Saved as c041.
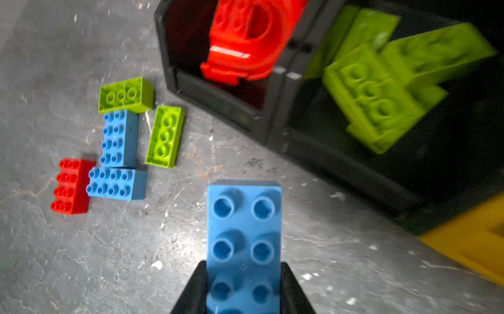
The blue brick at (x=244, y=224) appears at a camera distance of 7.3 centimetres.
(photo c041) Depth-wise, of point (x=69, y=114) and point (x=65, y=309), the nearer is point (x=65, y=309).
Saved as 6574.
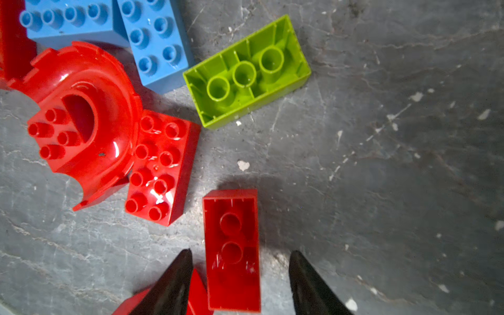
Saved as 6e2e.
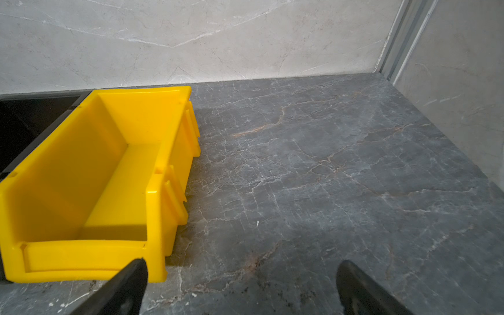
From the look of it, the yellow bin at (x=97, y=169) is 20.6 centimetres from the camera.
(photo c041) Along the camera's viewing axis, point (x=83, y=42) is 28.7 centimetres out.
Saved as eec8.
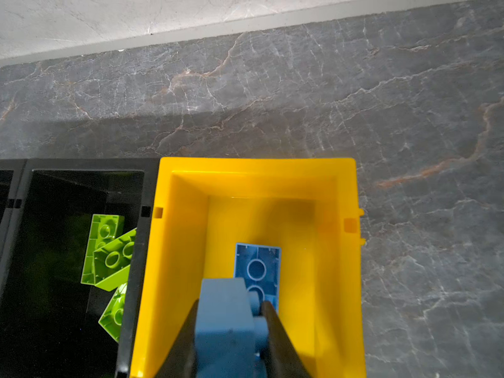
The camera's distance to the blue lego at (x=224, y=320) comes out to 6.8 centimetres.
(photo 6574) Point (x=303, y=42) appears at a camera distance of 11.3 centimetres.
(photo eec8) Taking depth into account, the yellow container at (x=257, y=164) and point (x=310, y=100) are 12.4 centimetres apart.
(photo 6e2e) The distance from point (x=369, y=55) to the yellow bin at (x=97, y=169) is 51.3 centimetres.
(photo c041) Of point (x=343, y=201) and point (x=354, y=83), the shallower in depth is point (x=354, y=83).
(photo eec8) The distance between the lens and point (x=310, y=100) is 21.6 centimetres.
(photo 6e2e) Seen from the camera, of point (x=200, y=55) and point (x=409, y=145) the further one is point (x=200, y=55).
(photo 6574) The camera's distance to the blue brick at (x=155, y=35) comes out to 10.5 centimetres.
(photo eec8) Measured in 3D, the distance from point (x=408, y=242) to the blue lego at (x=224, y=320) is 17.4 centimetres.
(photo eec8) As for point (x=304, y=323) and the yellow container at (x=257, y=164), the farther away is point (x=304, y=323).
